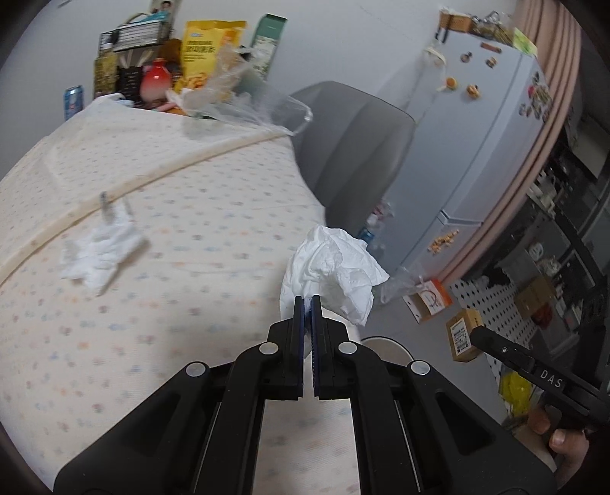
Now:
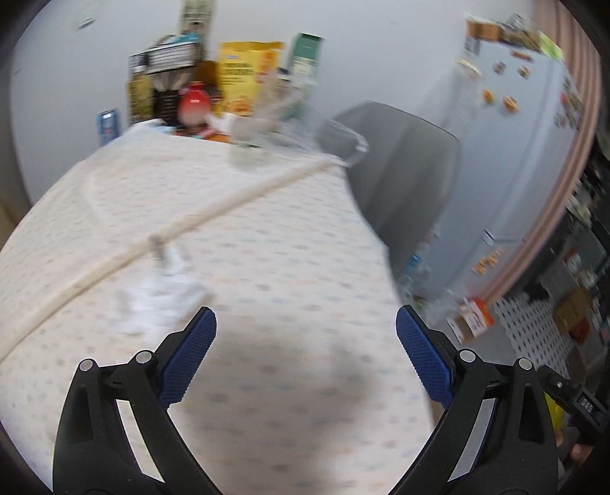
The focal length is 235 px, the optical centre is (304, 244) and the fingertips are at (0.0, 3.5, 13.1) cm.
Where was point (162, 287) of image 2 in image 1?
[104, 232]
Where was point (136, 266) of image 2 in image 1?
[86, 223]
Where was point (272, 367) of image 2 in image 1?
[198, 310]
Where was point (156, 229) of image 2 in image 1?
[107, 188]
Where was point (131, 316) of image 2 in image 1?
[75, 262]
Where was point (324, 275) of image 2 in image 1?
[258, 228]
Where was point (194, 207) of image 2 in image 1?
[143, 169]
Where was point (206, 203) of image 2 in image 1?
[154, 165]
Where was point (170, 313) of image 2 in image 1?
[109, 257]
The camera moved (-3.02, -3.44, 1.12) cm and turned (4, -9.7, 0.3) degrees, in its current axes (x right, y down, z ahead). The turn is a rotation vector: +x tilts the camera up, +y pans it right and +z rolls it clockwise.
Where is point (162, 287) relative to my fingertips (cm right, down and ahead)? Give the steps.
Same point in image 1: (104, 232)
Lens distortion: too large to triangulate
Estimated depth ~ 17.1 cm
Right of the camera ~ -12.1 cm
Down from the camera ~ 3.7 cm
Offset = (right, down, depth) - fingertips = (-12.1, 3.7, 17.1) - (0.0, 3.5, 13.1) = (-12.1, 0.2, 4.0) cm
Between the fingers? no
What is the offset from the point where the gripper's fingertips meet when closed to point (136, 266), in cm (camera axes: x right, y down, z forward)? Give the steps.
Same point in image 1: (86, 223)
Lens distortion: too large to triangulate
Estimated depth ~ 21.6 cm
Right of the camera ~ -19.1 cm
Down from the camera ~ 2.5 cm
Offset = (right, down, depth) - fingertips = (-19.1, 2.5, 21.6) - (0.0, 3.5, 13.1) = (-19.1, -1.0, 8.5) cm
Between the fingers? no
